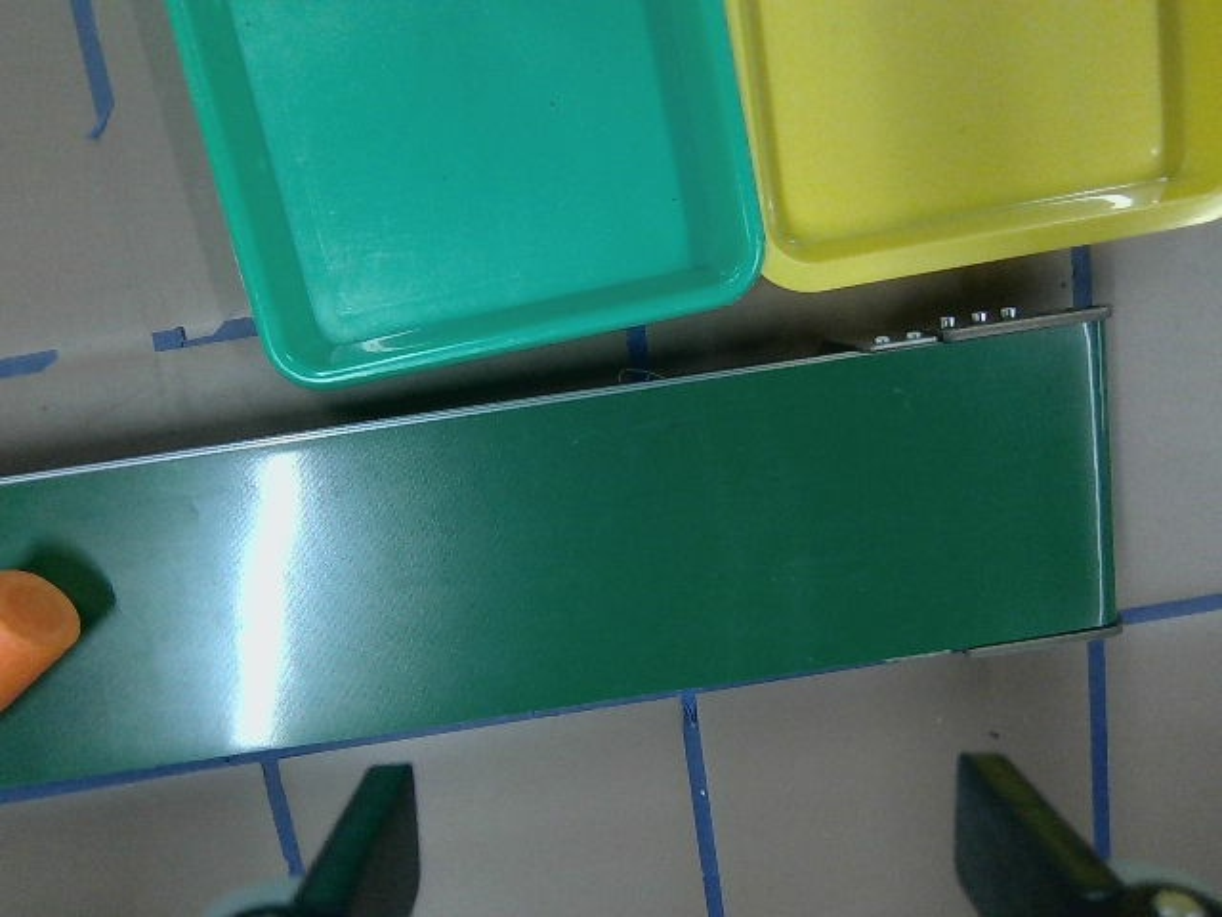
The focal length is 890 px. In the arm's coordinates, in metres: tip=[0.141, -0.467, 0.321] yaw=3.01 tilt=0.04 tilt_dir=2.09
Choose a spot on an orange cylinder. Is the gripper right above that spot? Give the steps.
Orange cylinder: pixel (41, 621)
Going straight down, the gripper lands at: (629, 506)
Offset right in the picture ≈ -0.265 m
Offset up in the picture ≈ -0.042 m
Picture right, in the arm's axes = (cos(yaw), sin(yaw)) = (cos(3.01), sin(3.01)) = (-0.991, 0.131)
Picture up, in the arm's axes = (-sin(yaw), cos(yaw)) = (-0.131, -0.991)
Move = offset right × picture right + offset up × picture up = -0.265 × (-0.991, 0.131) + (-0.042) × (-0.131, -0.991) = (0.268, 0.007) m
Target = tip + move = (0.141, -0.467) + (0.268, 0.007) = (0.409, -0.460) m
Distance to move = √(0.268² + 0.007²) = 0.268 m
Lined up (within 0.02 m)? 0.268 ≥ 0.02, so no
